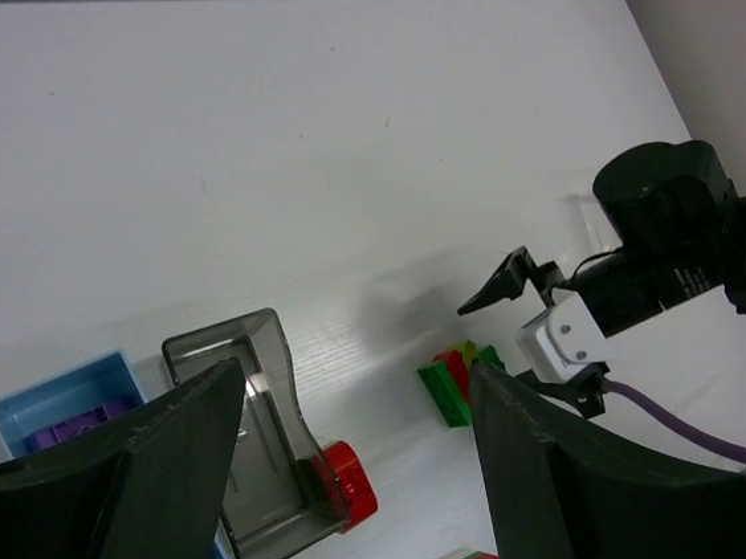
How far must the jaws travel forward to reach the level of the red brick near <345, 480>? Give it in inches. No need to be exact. 3 in.
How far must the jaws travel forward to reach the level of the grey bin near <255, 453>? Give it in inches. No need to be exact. 4 in.
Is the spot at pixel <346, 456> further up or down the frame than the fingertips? Down.
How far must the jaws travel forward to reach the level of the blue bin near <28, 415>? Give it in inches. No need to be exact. 3 in.
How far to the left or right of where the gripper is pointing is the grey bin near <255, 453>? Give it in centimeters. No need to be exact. 9 cm to the left.
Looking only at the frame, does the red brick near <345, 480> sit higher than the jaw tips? No.
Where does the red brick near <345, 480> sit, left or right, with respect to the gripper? Left.
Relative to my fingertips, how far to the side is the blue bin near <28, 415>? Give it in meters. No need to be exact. 0.22 m to the left.
